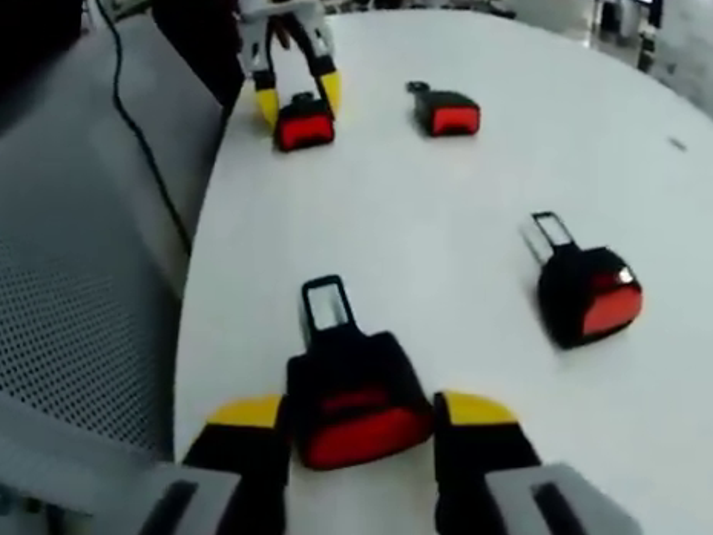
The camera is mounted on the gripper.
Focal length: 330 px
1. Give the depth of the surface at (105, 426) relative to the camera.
9.9 centimeters
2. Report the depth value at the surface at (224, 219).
21.9 centimeters
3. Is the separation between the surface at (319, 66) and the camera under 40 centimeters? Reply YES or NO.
YES
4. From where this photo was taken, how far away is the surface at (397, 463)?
11.3 centimeters
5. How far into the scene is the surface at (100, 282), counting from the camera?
13.6 centimeters
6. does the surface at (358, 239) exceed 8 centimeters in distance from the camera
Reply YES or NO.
YES
